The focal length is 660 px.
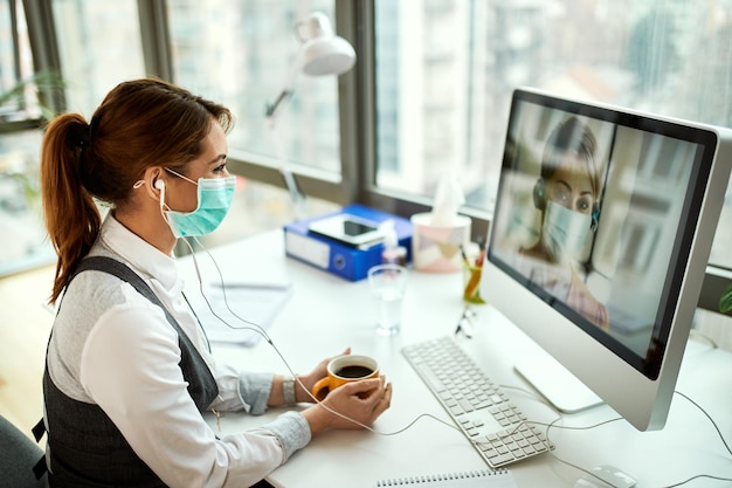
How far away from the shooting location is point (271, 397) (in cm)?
122

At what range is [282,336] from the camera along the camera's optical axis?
1.47 m

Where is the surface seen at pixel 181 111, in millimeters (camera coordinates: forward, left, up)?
(1109, 311, 223)

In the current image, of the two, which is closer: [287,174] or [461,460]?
[461,460]

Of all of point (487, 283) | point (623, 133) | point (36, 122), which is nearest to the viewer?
point (623, 133)

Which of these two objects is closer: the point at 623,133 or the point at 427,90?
the point at 623,133

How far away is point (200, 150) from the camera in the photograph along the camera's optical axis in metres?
1.15

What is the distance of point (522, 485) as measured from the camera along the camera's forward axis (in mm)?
979

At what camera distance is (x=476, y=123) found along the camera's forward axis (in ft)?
6.88

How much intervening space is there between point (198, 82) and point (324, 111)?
783mm

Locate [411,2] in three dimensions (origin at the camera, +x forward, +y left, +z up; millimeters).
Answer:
(2102, -144, 771)

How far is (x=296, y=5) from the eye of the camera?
2.47 meters

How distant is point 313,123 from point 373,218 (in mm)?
744

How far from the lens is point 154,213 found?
1.16 meters

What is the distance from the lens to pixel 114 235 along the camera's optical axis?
1.11 meters

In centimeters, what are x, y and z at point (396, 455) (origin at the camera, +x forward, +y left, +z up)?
(105, -5, -34)

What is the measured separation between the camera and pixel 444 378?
1256mm

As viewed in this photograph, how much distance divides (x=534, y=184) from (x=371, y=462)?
1.98ft

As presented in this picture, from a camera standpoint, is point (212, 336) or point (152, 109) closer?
point (152, 109)

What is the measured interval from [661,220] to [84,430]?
0.93m

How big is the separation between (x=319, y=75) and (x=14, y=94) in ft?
5.34

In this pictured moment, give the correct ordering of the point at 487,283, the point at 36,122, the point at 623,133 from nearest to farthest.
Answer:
1. the point at 623,133
2. the point at 487,283
3. the point at 36,122

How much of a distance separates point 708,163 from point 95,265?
92 centimetres
